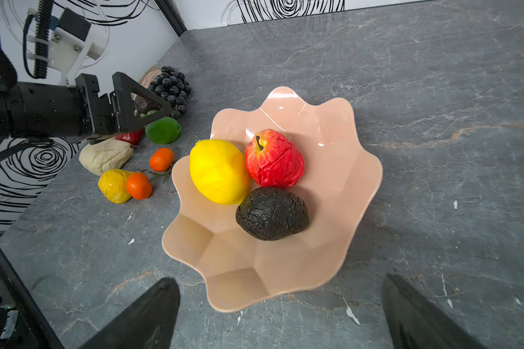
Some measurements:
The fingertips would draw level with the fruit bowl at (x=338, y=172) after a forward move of six inches.
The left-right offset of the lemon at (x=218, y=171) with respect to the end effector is three inches to the left.
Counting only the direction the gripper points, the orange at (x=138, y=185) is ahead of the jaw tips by nine inches.
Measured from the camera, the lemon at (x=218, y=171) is ten inches away.
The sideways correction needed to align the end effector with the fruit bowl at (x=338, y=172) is three inches to the right.
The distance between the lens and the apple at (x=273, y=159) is ten inches.
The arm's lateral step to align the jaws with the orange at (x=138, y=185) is nine inches to the left.
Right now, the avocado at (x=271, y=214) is five inches from the gripper tips.
